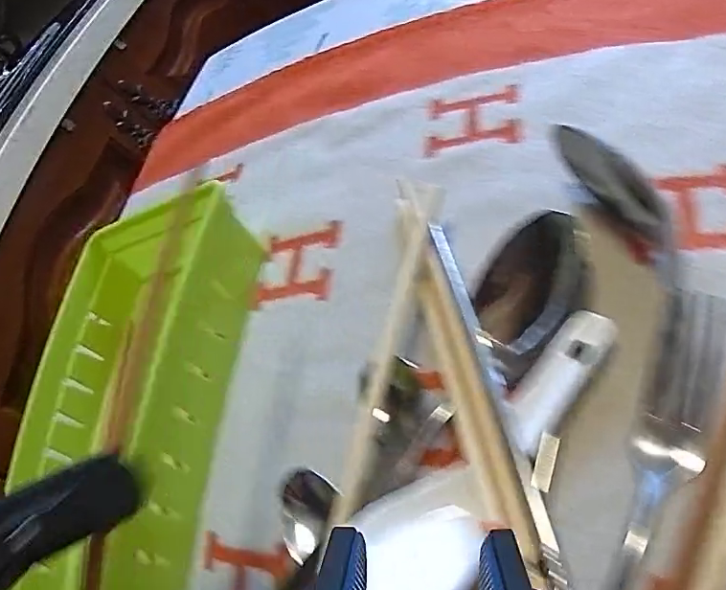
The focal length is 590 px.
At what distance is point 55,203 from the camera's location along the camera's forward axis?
0.512m

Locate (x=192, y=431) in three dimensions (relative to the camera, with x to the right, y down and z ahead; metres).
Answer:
(-0.074, 0.056, 0.239)

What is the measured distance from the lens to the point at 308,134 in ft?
1.109

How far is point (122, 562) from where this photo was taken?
19.3cm

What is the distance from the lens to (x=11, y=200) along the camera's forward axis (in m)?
0.451

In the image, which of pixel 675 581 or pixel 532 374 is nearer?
pixel 675 581

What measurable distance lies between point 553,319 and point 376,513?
0.084m

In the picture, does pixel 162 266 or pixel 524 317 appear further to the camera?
pixel 162 266

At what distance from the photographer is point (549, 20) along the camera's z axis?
0.287 metres

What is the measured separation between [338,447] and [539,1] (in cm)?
26.9

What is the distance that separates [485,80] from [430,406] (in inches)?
6.88

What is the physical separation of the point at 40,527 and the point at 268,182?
9.57 inches

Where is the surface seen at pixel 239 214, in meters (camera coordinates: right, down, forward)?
(-0.071, -0.048, 0.333)

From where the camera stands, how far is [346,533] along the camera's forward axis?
0.110 metres

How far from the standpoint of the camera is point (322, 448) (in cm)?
21.9

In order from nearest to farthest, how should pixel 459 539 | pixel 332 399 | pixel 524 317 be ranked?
pixel 459 539 < pixel 524 317 < pixel 332 399

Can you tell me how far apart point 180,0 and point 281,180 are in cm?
53.5

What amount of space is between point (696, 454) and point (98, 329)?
0.309 meters

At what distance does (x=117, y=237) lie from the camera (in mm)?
325

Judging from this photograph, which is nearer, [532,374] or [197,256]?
[532,374]

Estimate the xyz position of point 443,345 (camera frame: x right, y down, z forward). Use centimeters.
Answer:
(2.8, 1.7, 19.9)

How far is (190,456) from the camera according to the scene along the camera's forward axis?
0.236 metres

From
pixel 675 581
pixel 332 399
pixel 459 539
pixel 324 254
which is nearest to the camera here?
pixel 675 581
